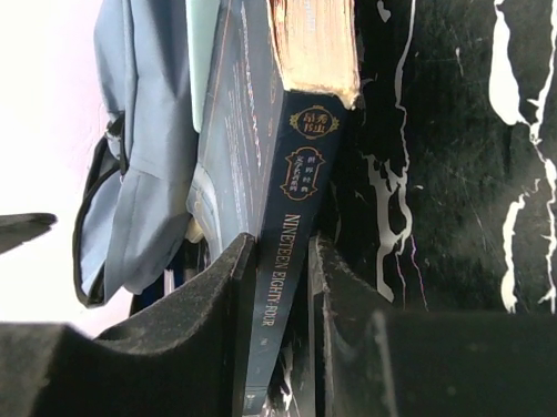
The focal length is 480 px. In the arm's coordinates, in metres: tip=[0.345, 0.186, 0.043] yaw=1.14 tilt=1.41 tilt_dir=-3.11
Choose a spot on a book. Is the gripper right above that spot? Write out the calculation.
Book: pixel (281, 94)
Going straight down, the gripper lands at: (281, 239)
Error right in the image ≈ 0.044 m
Error up in the image ≈ 0.029 m
Image right, in the arm's axes = (cos(yaw), sin(yaw)) = (cos(1.14), sin(1.14)) = (0.418, 0.909)
Image up, in the arm's axes = (-sin(yaw), cos(yaw)) = (-0.909, 0.418)
Move = error right · image right + error up · image up = 0.044 · (0.418, 0.909) + 0.029 · (-0.909, 0.418) = (-0.008, 0.052) m
Goal = tip + move = (0.345, 0.186) + (-0.008, 0.052) = (0.337, 0.238) m
Length of the move = √((-0.008)² + 0.052²) = 0.053 m
Lined up (within 0.02 m)? 0.053 ≥ 0.02, so no
